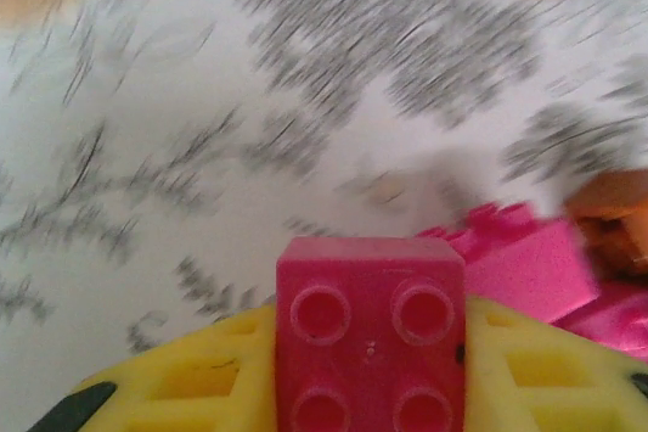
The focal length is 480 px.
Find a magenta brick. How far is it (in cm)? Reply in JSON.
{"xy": [371, 340], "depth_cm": 7.4}
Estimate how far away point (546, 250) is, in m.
0.104
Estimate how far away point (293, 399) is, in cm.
7.4
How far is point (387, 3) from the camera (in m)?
0.135
